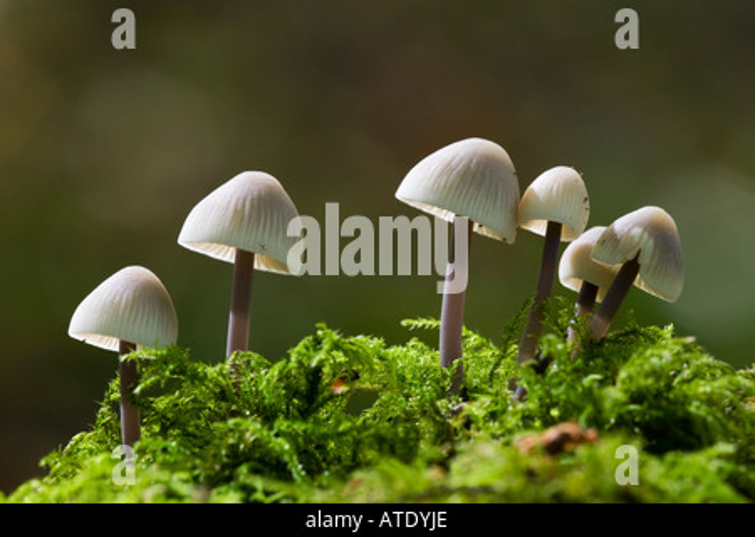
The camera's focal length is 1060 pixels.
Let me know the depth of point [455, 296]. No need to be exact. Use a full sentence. Seen from the camera, point [455, 296] lies at a depth of 179 mm.
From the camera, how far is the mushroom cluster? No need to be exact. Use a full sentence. The camera sees the mushroom cluster at a depth of 171 mm.
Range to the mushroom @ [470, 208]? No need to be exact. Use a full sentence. The distance from the camera to the mushroom @ [470, 208] is 169 mm.
